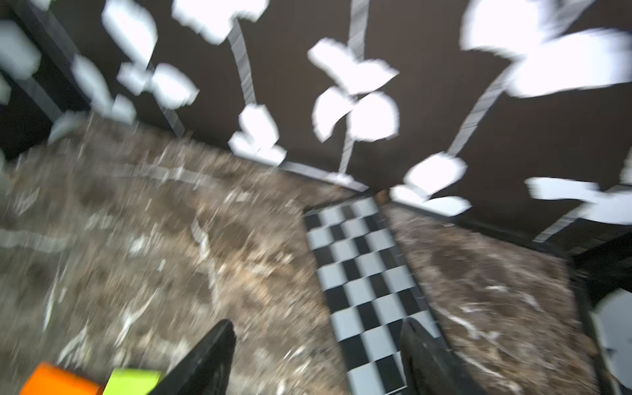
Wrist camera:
- What's the approach-axis offset to the orange block at (51, 380) from the fingertips? Tell me briefly.
- Around 9 cm to go.
- Is the gripper currently to the right of the green block at (130, 381), so that it must move left? Answer yes or no.
- Yes
- What is the projected distance from the fingertips to the green block at (130, 381) along the approach direction? Tell me briefly.
- Estimated 9 cm.
- Lateral offset direction of the orange block at (51, 380) relative to the TCP: left or right? Tell me briefly.
- left
